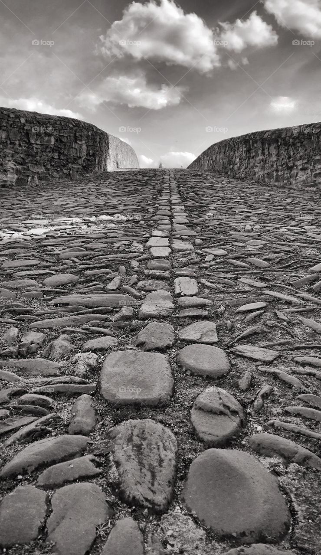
### Let me know the depth of point column 4, row 446. [centimetres] Round it. Reply in plain English.
87 cm.

### Need depth of the flat paving stone seen at column 236, row 493 from the camera. [centimetres] Round it. Reply in plain English.
Somewhere near 78 cm.

### how far away is the flat paving stone seen at column 236, row 493 from point column 110, row 397
[centimetres] Round it. Reply in plain English.
Somewhere around 40 cm.

### If I'm looking through this camera, how far away is point column 190, row 399 in centimetres? Round it. Reply in plain English.
It's 103 cm away.

### Estimate the distance from the camera to point column 71, row 416. [centimetres] Round it. Reply in plain English.
It's roughly 96 cm from the lens.

### What's the depth of point column 110, row 397 in this frame in centimetres? Round it. Reply in plain English.
Around 103 cm.

### Point column 190, row 399 and point column 71, row 416: distance in centimetres? Round it. Reply in plain English.
Roughly 31 cm.

